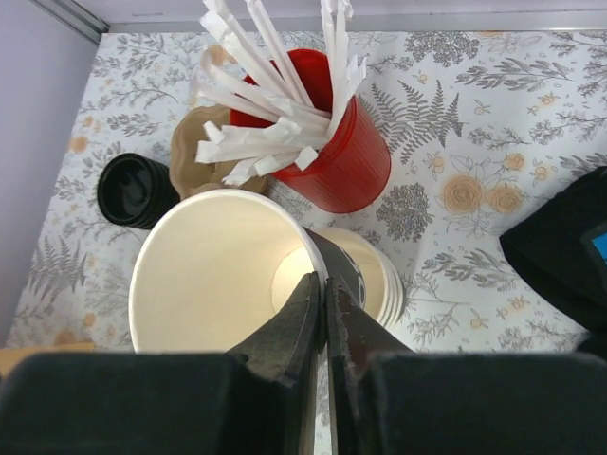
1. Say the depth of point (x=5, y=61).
approx. 0.60 m
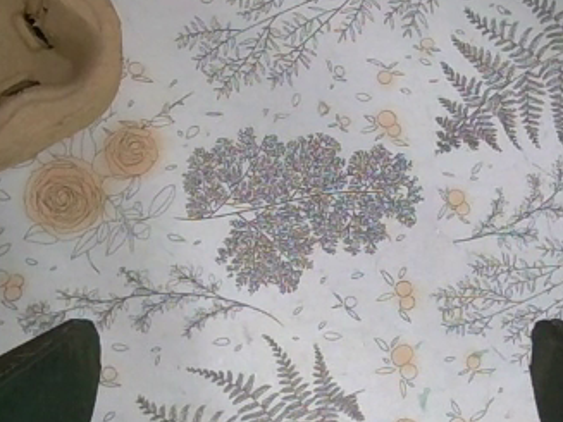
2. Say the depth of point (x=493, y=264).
approx. 0.42 m
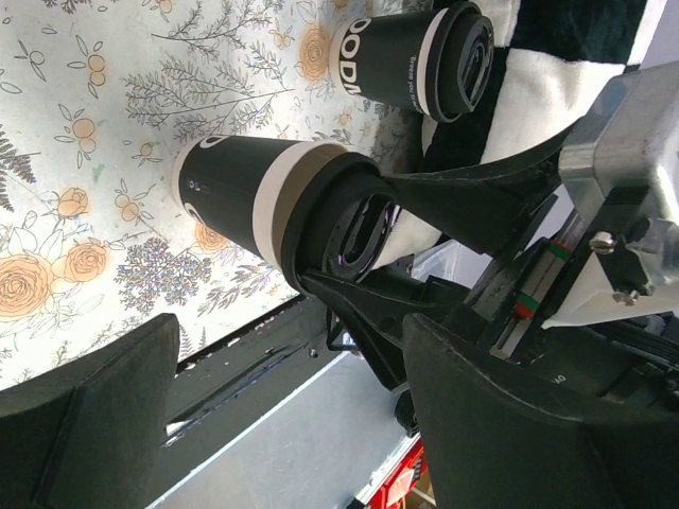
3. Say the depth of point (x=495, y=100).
approx. 0.46 m
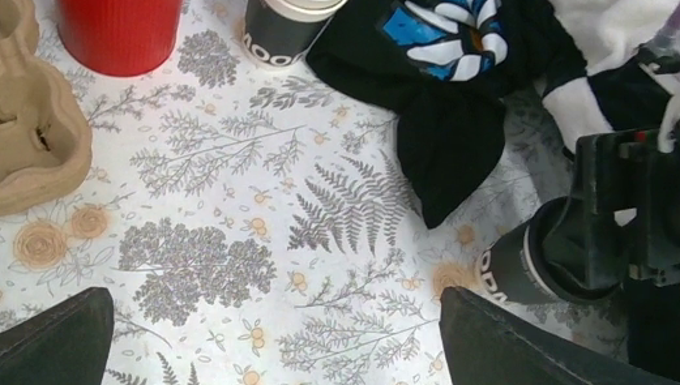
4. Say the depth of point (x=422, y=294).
approx. 0.53 m
